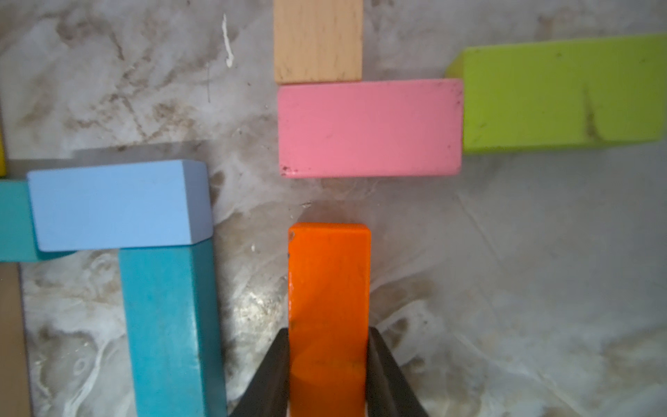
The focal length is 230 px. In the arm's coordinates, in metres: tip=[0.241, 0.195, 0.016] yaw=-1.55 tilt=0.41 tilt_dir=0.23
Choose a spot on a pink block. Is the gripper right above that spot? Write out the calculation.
Pink block: pixel (370, 128)
Where the gripper would land: (330, 340)
Error right in the image ~ 0.014 m
Error up in the image ~ 0.076 m
Image right, in the arm's axes = (cos(yaw), sin(yaw)) = (cos(-1.55), sin(-1.55)) = (0.021, -1.000)
Image up, in the arm's axes = (-sin(yaw), cos(yaw)) = (1.000, 0.021)
Move = error right * image right + error up * image up = 0.014 * (0.021, -1.000) + 0.076 * (1.000, 0.021) = (0.076, -0.012) m
Goal = tip + move = (0.241, 0.195) + (0.076, -0.012) = (0.317, 0.183) m
Distance to move = sqrt(0.076**2 + (-0.012)**2) = 0.077 m
Lined up (within 0.02 m)? 0.077 >= 0.02, so no
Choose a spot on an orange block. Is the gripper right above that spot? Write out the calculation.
Orange block: pixel (329, 288)
Where the gripper would land: (330, 340)
Error right in the image ~ 0.001 m
Error up in the image ~ 0.025 m
Image right, in the arm's axes = (cos(yaw), sin(yaw)) = (cos(-1.55), sin(-1.55)) = (0.021, -1.000)
Image up, in the arm's axes = (-sin(yaw), cos(yaw)) = (1.000, 0.021)
Move = error right * image right + error up * image up = 0.001 * (0.021, -1.000) + 0.025 * (1.000, 0.021) = (0.025, 0.000) m
Goal = tip + move = (0.241, 0.195) + (0.025, 0.000) = (0.266, 0.195) m
Distance to move = sqrt(0.025**2 + 0.000**2) = 0.025 m
Lined up (within 0.02 m)? 0.025 >= 0.02, so no
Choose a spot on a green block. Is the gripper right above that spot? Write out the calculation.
Green block: pixel (562, 94)
Where the gripper would land: (330, 340)
Error right in the image ~ 0.073 m
Error up in the image ~ 0.086 m
Image right, in the arm's axes = (cos(yaw), sin(yaw)) = (cos(-1.55), sin(-1.55)) = (0.021, -1.000)
Image up, in the arm's axes = (-sin(yaw), cos(yaw)) = (1.000, 0.021)
Move = error right * image right + error up * image up = 0.073 * (0.021, -1.000) + 0.086 * (1.000, 0.021) = (0.088, -0.071) m
Goal = tip + move = (0.241, 0.195) + (0.088, -0.071) = (0.329, 0.124) m
Distance to move = sqrt(0.088**2 + (-0.071)**2) = 0.113 m
Lined up (within 0.02 m)? 0.113 >= 0.02, so no
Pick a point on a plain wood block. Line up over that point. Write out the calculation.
Plain wood block: pixel (317, 39)
Where the gripper would land: (330, 340)
Error right in the image ~ -0.004 m
Error up in the image ~ 0.102 m
Image right, in the arm's axes = (cos(yaw), sin(yaw)) = (cos(-1.55), sin(-1.55)) = (0.021, -1.000)
Image up, in the arm's axes = (-sin(yaw), cos(yaw)) = (1.000, 0.021)
Move = error right * image right + error up * image up = -0.004 * (0.021, -1.000) + 0.102 * (1.000, 0.021) = (0.102, 0.006) m
Goal = tip + move = (0.241, 0.195) + (0.102, 0.006) = (0.343, 0.201) m
Distance to move = sqrt(0.102**2 + 0.006**2) = 0.102 m
Lined up before the move (within 0.02 m)? 0.102 >= 0.02, so no
